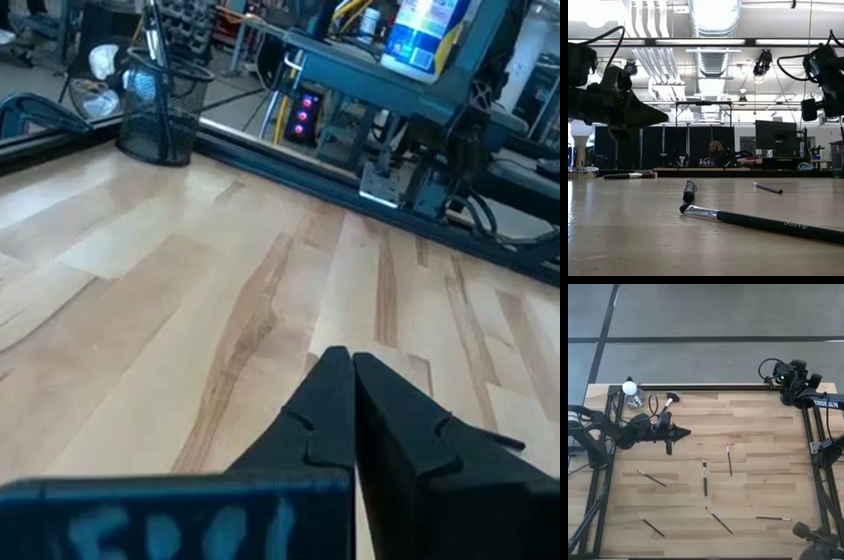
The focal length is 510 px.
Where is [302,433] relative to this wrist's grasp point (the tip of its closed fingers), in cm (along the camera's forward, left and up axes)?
(-4.0, 1.4, -0.1)

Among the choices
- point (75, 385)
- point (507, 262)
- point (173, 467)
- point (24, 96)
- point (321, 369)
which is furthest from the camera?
point (507, 262)

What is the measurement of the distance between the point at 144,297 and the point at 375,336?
0.17 m

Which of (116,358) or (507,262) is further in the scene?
(507,262)

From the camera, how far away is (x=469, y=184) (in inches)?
23.08

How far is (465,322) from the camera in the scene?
0.43 meters

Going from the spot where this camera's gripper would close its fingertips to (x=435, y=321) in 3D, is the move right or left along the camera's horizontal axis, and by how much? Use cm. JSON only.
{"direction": "right", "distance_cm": 11.5}

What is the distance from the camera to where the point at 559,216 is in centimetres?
87.1

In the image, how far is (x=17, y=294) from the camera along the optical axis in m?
0.29

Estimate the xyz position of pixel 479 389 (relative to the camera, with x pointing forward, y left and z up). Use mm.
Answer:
(347, -142, -78)

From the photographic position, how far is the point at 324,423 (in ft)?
0.23

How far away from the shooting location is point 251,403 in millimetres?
270

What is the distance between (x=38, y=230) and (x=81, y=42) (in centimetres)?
376.5

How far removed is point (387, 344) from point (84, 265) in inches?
8.48

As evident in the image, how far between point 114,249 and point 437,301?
28.4cm

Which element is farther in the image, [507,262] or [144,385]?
[507,262]

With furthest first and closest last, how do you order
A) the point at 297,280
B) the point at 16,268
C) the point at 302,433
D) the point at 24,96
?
the point at 24,96 > the point at 297,280 > the point at 16,268 > the point at 302,433

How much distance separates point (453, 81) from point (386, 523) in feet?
1.86

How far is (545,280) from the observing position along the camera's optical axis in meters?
0.60

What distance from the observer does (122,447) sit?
223 mm

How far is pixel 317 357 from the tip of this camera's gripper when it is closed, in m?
0.22

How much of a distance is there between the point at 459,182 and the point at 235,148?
0.898 feet

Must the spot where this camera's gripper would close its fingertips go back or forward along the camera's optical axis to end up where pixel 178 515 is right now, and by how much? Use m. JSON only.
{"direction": "back", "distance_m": 0.072}

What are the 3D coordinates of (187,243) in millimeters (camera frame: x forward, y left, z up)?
(407, 73, 29)

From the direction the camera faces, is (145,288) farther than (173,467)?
Yes

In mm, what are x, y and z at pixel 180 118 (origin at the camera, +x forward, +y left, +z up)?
(542, 104, 171)

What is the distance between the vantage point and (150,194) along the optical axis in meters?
0.47
